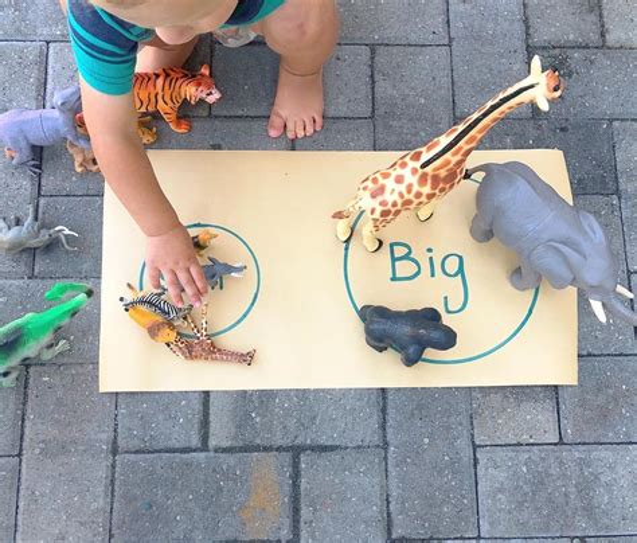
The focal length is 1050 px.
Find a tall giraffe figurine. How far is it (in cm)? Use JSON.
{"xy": [437, 161], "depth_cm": 107.7}
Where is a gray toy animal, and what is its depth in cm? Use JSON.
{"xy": [406, 331], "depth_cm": 115.9}
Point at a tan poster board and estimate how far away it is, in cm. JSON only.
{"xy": [333, 280], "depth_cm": 126.9}
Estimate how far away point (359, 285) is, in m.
1.268
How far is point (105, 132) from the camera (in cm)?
111.0
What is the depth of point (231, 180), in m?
1.290
